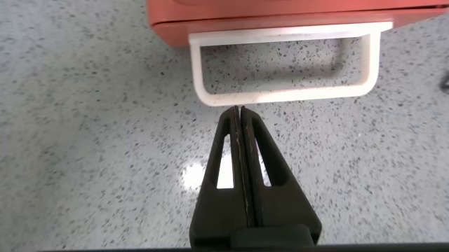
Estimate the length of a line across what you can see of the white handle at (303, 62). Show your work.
Real size ~ 14.7 cm
Opposite edges: (192, 70), (378, 58)
Size in the image = sqrt((378 - 192)**2 + (70 - 58)**2) = 186 px
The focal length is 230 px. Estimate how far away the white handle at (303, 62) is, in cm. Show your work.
Depth = focal length * real size / size in the image = 230 * 14.7 / 186 = 18.2 cm
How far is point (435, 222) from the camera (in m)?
0.26
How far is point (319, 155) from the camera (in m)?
0.24
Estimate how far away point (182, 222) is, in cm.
23.9
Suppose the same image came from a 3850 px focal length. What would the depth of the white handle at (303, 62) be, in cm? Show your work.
Depth = focal length * real size / size in the image = 3850 * 14.7 / 186 = 304.3 cm
